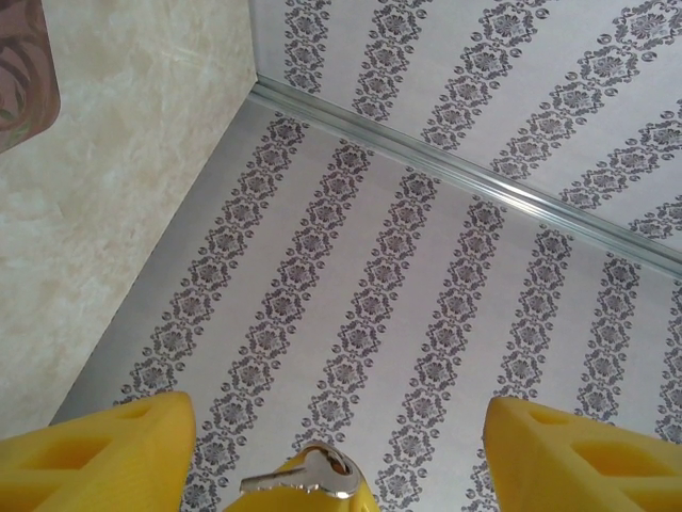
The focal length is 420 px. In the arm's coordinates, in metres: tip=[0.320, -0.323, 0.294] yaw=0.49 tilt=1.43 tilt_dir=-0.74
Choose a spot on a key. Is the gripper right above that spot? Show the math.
Key: pixel (309, 477)
Going straight down, the gripper lands: left of the image
Offset right in the image ≈ -0.019 m (measured parallel to the ground, though from here the point appears right of the landing spot)
Offset up in the image ≈ -0.004 m
Image right, in the arm's axes = (cos(yaw), sin(yaw)) = (cos(0.49), sin(0.49)) = (0.882, 0.471)
Image up, in the arm's axes = (-sin(yaw), cos(yaw)) = (-0.471, 0.882)
Move = offset right × image right + offset up × image up = -0.019 × (0.882, 0.471) + (-0.004) × (-0.471, 0.882) = (-0.015, -0.012) m
Target = tip + move = (0.320, -0.323) + (-0.015, -0.012) = (0.305, -0.335) m
Distance to move = √((-0.015)² + (-0.012)²) = 0.019 m
Lined up (within 0.02 m)? 0.019 < 0.02, so yes
